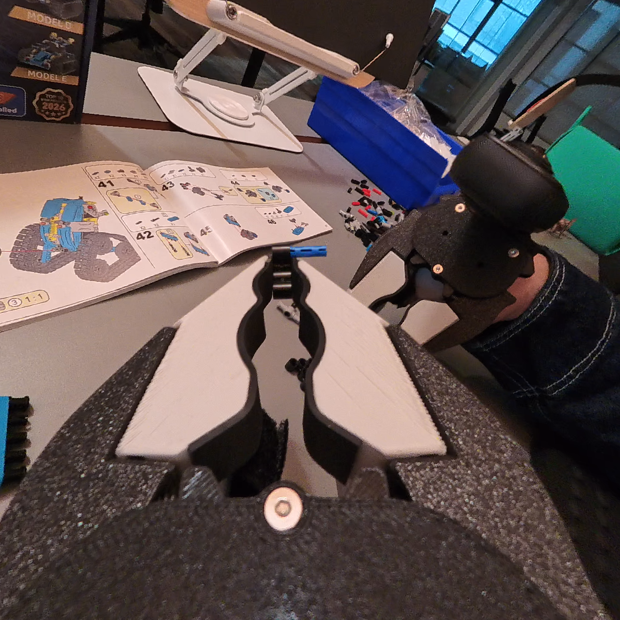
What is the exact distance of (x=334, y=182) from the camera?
0.515 metres

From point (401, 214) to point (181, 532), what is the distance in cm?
56.1

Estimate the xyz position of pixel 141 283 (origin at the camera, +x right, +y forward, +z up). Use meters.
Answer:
(-0.117, 0.222, 0.019)

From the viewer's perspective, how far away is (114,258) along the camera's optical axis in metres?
0.222

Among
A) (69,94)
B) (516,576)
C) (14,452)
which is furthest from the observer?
(69,94)

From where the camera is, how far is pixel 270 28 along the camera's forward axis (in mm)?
326

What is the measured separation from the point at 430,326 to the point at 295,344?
10.1cm

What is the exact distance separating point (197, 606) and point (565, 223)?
1364 millimetres

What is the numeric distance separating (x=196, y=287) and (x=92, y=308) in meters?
0.072

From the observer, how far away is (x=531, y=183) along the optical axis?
140 millimetres

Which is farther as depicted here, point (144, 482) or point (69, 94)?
point (69, 94)

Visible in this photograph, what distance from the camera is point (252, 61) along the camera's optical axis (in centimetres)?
215.3

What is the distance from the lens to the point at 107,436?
0.065 metres

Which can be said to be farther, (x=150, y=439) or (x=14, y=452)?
(x=14, y=452)

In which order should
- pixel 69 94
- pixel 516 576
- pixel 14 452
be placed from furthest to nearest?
1. pixel 69 94
2. pixel 14 452
3. pixel 516 576

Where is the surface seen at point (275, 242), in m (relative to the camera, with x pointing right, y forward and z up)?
(-0.036, 0.325, 0.069)

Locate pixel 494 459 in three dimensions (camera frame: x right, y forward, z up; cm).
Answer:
(3.4, 6.7, -2.8)

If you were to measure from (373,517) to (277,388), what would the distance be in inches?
7.32

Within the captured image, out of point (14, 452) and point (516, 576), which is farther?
point (14, 452)

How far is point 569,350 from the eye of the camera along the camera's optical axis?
0.285 metres

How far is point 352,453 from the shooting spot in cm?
7.1

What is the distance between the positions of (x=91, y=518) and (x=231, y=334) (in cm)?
4.8

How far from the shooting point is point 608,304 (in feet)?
0.921
